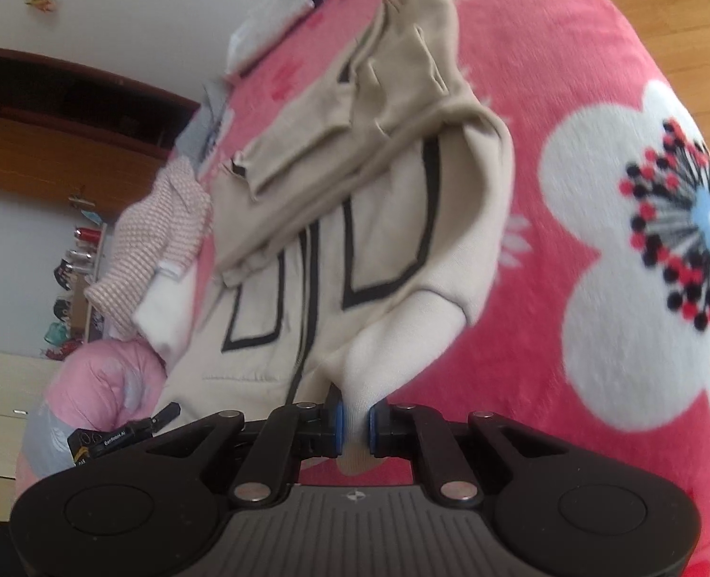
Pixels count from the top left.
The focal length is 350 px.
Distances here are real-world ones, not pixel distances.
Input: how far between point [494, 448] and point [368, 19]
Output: About 528 mm
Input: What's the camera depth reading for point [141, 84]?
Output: About 1599 mm
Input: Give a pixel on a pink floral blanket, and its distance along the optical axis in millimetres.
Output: [573, 245], 181 mm
